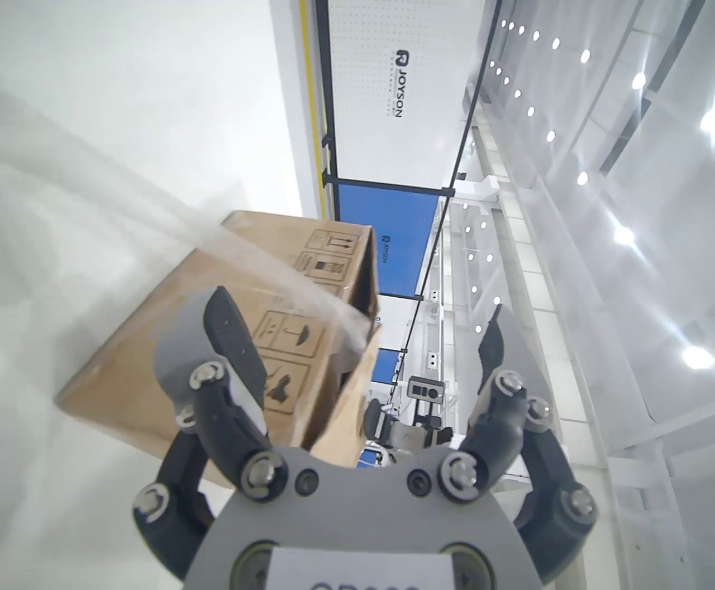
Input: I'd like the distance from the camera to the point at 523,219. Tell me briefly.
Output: 22.7 ft.
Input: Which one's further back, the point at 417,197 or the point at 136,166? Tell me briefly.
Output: Farther: the point at 417,197
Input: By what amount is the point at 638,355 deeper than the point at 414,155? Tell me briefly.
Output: Roughly 7.5 ft farther from the camera.
